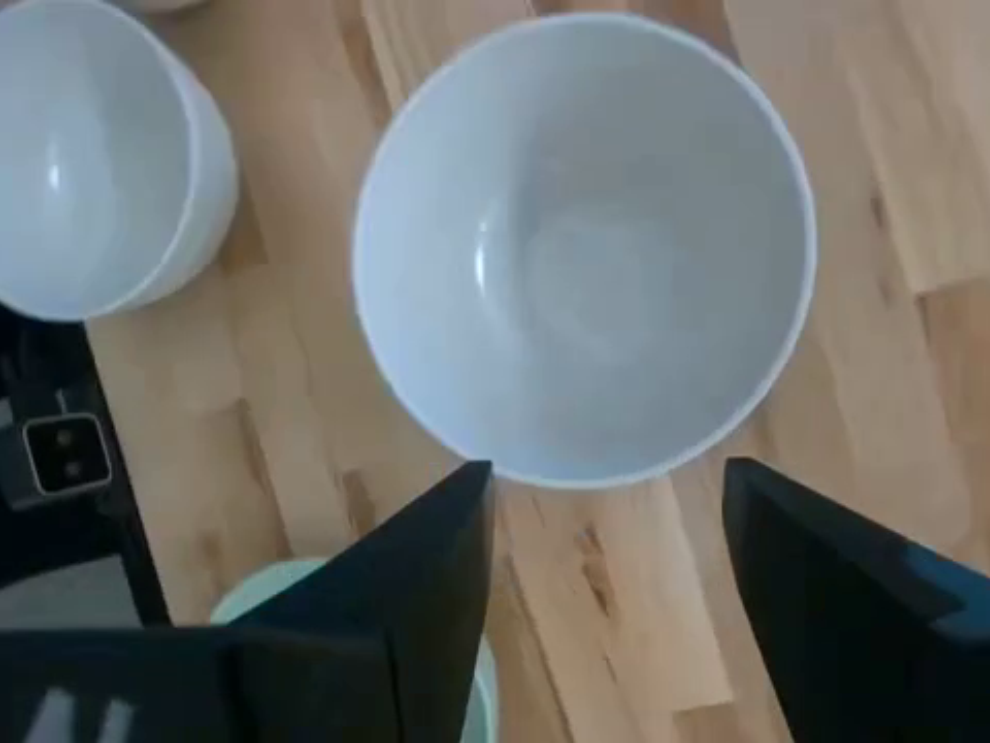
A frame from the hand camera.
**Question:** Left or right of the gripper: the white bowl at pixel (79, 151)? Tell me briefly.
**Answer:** Should be left.

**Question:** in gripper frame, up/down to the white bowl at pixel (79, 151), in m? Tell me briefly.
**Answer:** Just 0.041 m up.

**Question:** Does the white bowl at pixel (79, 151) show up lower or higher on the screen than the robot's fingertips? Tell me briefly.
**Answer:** In the shot, the white bowl at pixel (79, 151) appears higher than the robot's fingertips.

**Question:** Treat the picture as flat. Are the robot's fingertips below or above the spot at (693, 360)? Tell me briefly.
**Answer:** The robot's fingertips appear below the spot at (693, 360) in the picture.

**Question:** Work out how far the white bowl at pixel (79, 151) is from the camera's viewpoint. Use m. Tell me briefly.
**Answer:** 0.365 m, roughly.

